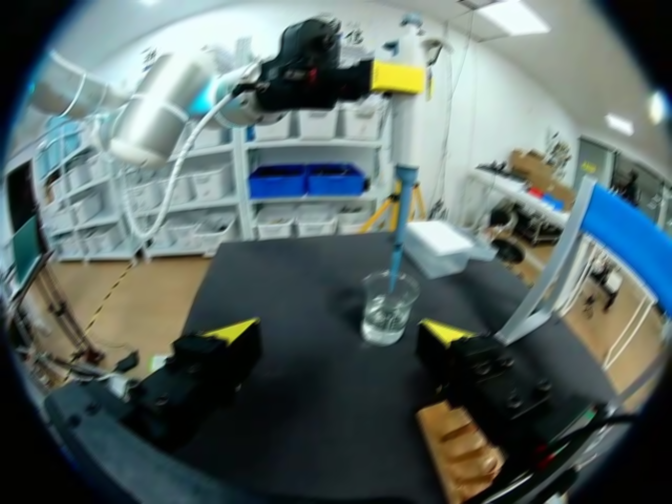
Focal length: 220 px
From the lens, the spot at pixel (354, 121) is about 53.8 inches away.
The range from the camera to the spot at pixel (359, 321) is 12.3 inches.
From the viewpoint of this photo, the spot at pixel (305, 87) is 6.7 inches away.
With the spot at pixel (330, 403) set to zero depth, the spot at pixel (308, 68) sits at -1.8 inches.
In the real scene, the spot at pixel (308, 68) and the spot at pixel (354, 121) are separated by 55.4 inches, point to point.
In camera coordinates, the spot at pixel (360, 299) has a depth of 14.0 inches.
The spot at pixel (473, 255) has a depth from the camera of 16.5 inches.
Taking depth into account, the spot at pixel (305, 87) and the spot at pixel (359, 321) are 12.0 inches apart.
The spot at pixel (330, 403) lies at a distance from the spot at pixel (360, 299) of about 7.2 inches.
